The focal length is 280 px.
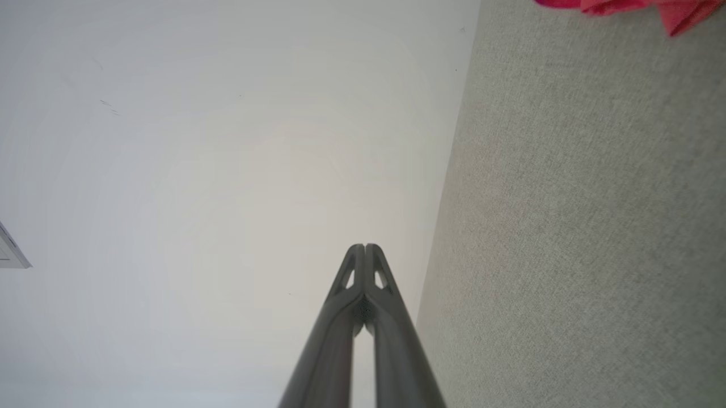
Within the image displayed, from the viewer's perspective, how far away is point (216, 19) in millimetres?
482

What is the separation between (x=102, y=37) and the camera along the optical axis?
1.461 feet

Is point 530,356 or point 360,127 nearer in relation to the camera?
point 530,356

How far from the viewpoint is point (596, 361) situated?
14.3 centimetres

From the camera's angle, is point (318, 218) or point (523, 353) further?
point (318, 218)

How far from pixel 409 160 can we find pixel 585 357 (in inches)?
20.67

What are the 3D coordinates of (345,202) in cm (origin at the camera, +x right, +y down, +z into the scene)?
(-4.1, -5.6, 65.9)

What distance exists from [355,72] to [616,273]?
536 millimetres

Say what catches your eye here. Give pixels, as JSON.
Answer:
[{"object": "garment", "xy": [624, 7]}]

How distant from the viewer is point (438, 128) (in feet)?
1.95

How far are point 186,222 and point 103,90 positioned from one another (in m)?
0.28

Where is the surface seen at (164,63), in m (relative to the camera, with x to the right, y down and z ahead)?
(-0.349, -0.285, 0.477)

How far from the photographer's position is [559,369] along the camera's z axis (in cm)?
16.7

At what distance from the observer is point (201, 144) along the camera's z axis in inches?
21.46

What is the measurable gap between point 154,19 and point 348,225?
0.52m

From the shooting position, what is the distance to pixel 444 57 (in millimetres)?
530

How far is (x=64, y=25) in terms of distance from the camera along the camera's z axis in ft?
1.41

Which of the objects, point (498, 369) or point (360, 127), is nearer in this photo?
point (498, 369)
